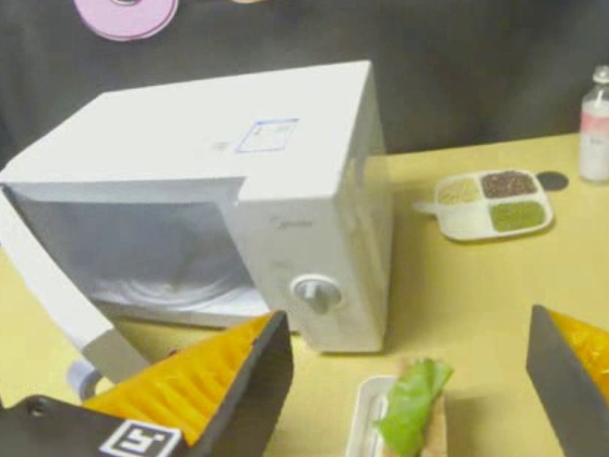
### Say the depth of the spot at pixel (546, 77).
About 643 millimetres

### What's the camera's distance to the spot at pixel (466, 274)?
About 548 millimetres

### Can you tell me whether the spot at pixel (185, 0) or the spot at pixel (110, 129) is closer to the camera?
The spot at pixel (110, 129)

